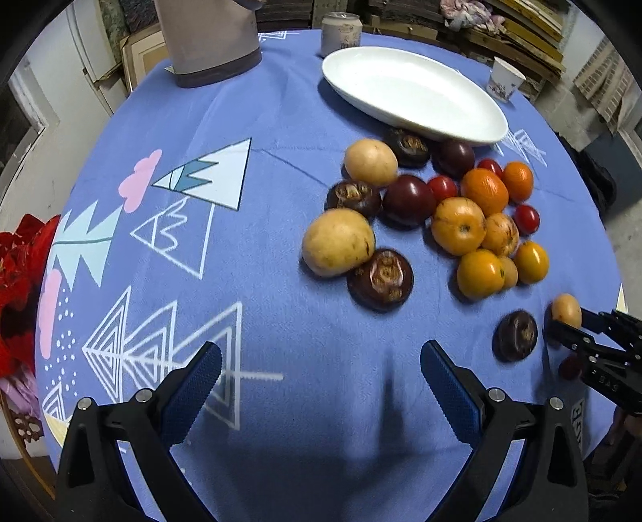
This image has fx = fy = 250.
| point 126,254 z distance from camera | 0.17 m |
| point 257,114 depth (from camera) | 0.23 m |
| distance camera to point 311,361 | 0.15 m |
